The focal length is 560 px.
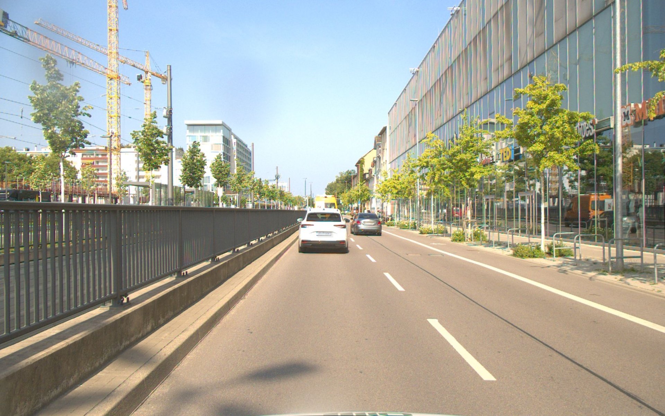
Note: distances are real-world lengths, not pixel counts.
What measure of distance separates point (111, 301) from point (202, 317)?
1.81 meters

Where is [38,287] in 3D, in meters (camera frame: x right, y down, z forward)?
(-2.20, 0.58, 4.11)

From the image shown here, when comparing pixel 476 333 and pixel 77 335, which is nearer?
pixel 77 335

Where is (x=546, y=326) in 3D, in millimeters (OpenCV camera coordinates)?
(2855, 1596, 7668)

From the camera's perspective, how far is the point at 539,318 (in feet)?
27.5

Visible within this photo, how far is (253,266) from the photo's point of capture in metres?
13.7

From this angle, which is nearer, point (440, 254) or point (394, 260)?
point (394, 260)

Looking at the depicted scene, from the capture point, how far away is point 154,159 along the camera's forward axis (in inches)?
1173

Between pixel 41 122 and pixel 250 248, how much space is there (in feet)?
30.8

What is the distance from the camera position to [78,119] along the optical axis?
1969 centimetres

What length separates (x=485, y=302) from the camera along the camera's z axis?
9579 millimetres

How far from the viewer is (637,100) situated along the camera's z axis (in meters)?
20.2

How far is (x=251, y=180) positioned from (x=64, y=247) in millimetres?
64720

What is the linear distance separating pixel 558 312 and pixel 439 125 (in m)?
47.1

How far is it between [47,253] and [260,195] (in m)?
75.9

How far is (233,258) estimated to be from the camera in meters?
11.8

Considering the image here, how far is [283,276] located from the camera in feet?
42.8

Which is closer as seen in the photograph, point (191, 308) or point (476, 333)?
point (476, 333)

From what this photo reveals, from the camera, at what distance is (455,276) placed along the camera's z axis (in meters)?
13.5

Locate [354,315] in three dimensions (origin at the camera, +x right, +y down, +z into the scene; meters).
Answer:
(0.24, 1.58, 8.33)

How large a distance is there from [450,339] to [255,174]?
210ft

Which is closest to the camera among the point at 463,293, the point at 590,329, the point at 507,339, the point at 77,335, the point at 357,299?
the point at 77,335

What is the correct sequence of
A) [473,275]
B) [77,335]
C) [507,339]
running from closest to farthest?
[77,335] → [507,339] → [473,275]
